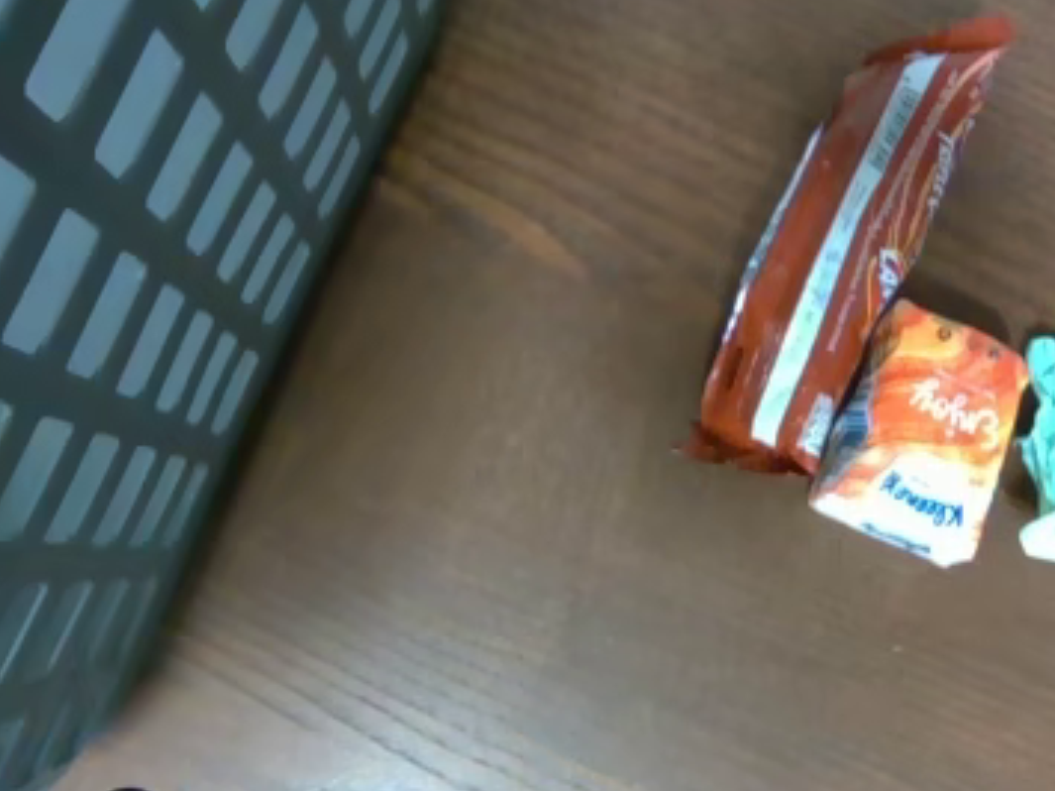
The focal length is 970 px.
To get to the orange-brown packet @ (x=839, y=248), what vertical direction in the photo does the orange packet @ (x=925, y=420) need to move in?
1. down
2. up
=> 2
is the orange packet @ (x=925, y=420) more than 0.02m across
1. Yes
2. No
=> 1
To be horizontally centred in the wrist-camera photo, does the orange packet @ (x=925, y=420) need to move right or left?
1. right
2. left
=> 2
